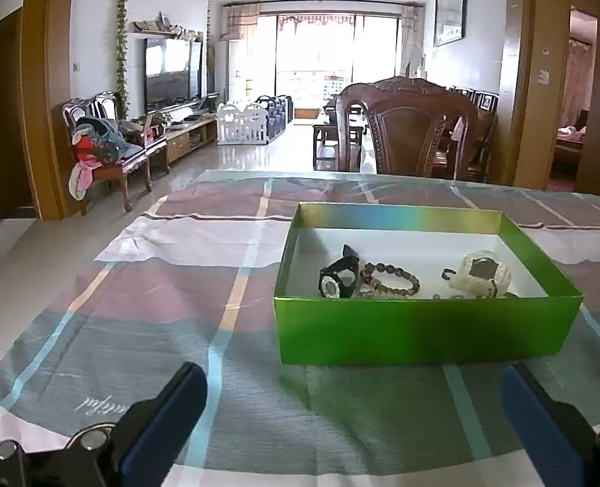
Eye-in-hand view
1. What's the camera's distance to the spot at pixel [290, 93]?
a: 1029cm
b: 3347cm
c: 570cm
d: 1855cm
c
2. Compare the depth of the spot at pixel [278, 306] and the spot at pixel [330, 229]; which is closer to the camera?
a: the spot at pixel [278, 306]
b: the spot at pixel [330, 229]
a
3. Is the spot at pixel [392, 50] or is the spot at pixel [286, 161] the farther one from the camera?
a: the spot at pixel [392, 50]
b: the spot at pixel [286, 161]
a
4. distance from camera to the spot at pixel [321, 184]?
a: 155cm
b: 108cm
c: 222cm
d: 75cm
d
